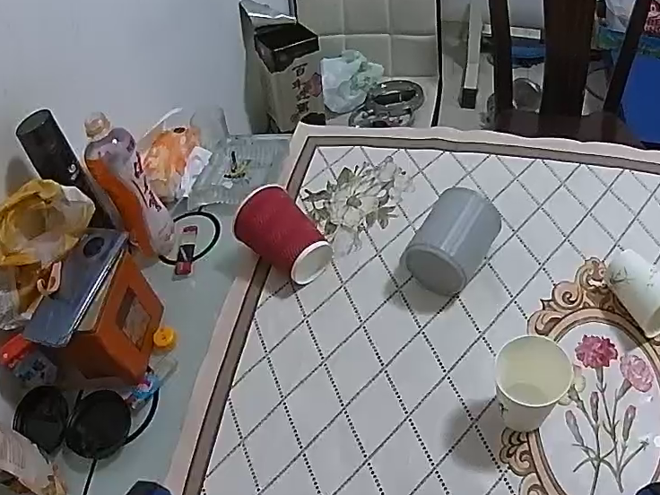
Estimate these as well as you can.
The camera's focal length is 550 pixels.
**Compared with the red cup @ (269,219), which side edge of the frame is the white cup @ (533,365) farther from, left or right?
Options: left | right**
left

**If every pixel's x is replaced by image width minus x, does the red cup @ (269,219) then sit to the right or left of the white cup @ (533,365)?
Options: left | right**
right

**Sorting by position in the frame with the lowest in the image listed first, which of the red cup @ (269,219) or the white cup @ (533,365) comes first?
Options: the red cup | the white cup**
the white cup

